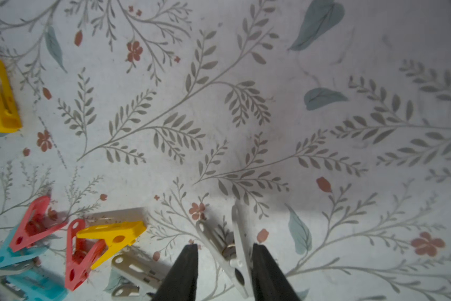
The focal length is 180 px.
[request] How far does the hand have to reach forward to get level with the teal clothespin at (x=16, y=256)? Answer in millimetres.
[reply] The teal clothespin at (x=16, y=256): 39 millimetres.
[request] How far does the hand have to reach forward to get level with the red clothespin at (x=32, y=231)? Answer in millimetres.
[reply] The red clothespin at (x=32, y=231): 46 millimetres.
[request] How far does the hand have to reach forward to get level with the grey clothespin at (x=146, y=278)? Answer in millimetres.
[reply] The grey clothespin at (x=146, y=278): 18 millimetres.
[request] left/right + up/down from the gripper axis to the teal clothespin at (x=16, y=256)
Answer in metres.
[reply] Move 0.185 metres to the left and 0.057 metres down.
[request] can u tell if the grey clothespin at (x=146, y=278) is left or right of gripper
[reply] Left, that's it.
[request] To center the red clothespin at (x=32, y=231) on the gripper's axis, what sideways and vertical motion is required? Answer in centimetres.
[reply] The sideways and vertical offset from the gripper's axis to the red clothespin at (x=32, y=231) is 16.8 centimetres to the left and 3.6 centimetres down.
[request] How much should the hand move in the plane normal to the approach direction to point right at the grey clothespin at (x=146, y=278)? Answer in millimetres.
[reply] The alignment correction needed for the grey clothespin at (x=146, y=278) in the tool frame is 60 millimetres to the left and 50 millimetres down.
